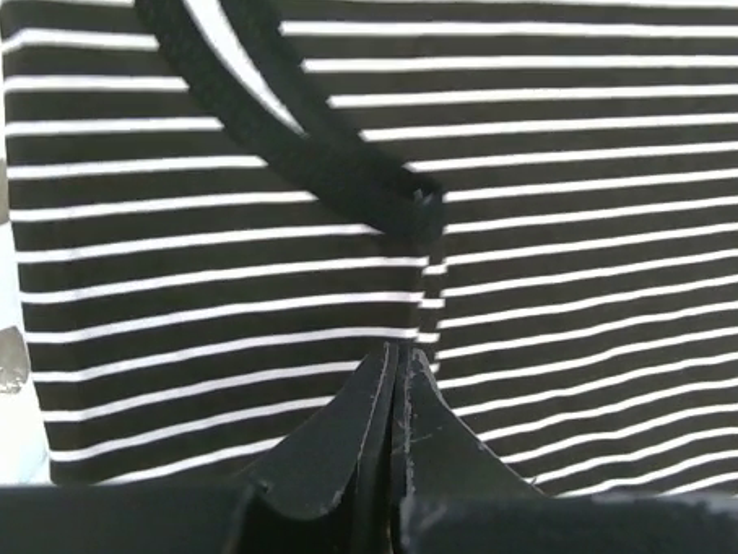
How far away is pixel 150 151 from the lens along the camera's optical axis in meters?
0.165

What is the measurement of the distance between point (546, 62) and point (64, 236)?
14.2cm

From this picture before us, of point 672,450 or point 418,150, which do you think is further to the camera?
point 672,450

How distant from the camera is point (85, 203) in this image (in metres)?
0.164

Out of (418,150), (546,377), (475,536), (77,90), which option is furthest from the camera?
(546,377)

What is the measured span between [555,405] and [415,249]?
0.072 metres

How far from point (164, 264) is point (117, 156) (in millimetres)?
29

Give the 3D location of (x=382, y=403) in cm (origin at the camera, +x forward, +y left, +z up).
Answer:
(10.6, -0.2, -2.1)

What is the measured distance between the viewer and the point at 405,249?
0.184 metres

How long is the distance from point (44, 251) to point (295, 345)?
6.7cm

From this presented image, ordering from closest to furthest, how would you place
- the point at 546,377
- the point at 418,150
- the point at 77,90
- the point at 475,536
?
1. the point at 475,536
2. the point at 77,90
3. the point at 418,150
4. the point at 546,377

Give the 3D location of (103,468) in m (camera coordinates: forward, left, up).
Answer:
(0.173, 0.069, -0.050)

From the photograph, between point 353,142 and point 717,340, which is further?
point 717,340

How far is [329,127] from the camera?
6.84 inches

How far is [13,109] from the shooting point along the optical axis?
0.515ft

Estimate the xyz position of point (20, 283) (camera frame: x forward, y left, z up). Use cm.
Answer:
(16.3, 8.5, -0.1)

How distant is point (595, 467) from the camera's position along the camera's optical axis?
21.2cm

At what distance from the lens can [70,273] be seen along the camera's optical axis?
0.165 m

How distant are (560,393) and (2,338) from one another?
159mm

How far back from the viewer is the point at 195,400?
0.578 ft

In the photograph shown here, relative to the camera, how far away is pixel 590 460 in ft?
0.691

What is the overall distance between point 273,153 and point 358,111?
0.085 ft

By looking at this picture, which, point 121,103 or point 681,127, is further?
point 681,127
